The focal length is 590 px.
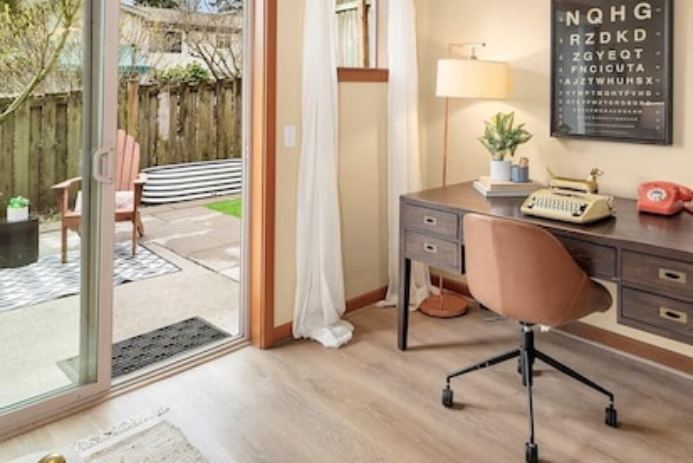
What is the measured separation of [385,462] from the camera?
2.22 metres

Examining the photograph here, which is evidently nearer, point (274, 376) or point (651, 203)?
point (651, 203)

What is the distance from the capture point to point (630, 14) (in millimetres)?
2845

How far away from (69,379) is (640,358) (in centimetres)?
281

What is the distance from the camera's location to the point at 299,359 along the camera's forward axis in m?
3.17

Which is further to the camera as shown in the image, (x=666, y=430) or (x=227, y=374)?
(x=227, y=374)

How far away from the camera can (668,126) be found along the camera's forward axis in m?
2.74

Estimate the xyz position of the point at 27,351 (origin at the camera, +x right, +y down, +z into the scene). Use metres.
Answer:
(-1.37, 0.53, 2.73)

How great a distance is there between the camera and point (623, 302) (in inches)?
84.4

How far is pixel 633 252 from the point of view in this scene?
2.10 metres

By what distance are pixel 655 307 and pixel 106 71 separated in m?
2.42

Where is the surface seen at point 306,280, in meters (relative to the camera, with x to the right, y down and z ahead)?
(-0.22, 0.29, 3.42)

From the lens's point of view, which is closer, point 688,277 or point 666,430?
point 688,277

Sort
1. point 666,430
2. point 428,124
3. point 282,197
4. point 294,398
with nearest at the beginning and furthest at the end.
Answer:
point 666,430 → point 294,398 → point 282,197 → point 428,124

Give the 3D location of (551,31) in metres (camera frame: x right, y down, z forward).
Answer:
(1.14, -1.11, 3.23)

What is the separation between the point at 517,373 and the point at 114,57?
235 cm

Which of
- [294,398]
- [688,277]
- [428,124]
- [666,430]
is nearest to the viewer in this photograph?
[688,277]

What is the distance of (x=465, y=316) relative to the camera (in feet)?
12.1

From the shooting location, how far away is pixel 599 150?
3.09m

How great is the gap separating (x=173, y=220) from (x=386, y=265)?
262 centimetres

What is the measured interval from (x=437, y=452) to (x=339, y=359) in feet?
3.21

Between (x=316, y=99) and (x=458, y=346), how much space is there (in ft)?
5.21

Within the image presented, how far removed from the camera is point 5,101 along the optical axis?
2506 millimetres
